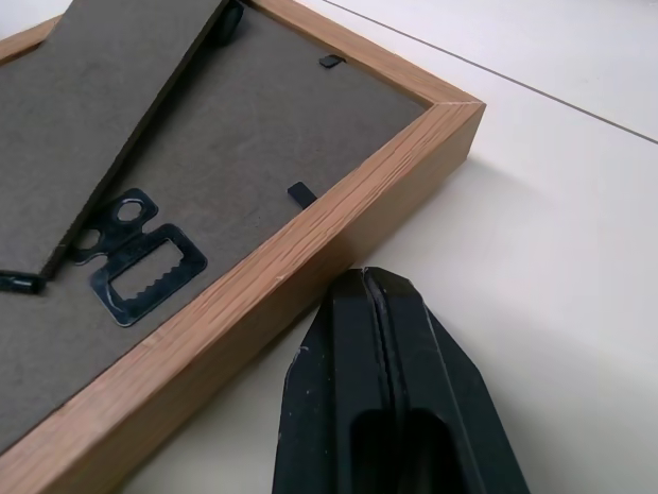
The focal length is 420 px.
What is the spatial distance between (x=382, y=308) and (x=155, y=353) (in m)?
0.04

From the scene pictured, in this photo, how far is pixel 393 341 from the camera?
66 millimetres

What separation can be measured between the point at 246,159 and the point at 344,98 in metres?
0.03

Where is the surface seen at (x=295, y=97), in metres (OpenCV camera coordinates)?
(-0.009, -0.042, 0.117)

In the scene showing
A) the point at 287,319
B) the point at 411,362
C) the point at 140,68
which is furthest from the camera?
the point at 140,68

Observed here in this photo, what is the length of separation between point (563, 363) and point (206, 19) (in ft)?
0.44

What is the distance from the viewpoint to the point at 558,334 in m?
0.10

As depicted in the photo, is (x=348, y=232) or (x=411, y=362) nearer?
(x=411, y=362)

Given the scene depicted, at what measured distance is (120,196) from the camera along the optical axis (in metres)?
0.10

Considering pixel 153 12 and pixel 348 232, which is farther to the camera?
pixel 153 12

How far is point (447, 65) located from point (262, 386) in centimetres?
13.3

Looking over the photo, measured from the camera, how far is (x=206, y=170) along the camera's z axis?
0.10 meters

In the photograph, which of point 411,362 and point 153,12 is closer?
point 411,362

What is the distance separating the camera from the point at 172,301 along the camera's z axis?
0.08m

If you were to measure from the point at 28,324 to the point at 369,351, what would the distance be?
0.230 ft

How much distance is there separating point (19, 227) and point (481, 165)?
0.12 metres

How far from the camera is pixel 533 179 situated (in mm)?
121

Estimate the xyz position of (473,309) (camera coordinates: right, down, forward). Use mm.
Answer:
(34, 15, 99)

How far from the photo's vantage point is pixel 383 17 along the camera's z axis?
0.18m

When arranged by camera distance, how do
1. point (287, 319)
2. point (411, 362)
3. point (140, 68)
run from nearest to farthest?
point (411, 362) → point (287, 319) → point (140, 68)

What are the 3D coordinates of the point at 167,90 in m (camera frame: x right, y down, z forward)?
(-0.047, -0.045, 0.119)

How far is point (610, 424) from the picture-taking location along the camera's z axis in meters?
0.09

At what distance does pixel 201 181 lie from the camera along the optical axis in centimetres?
10.2
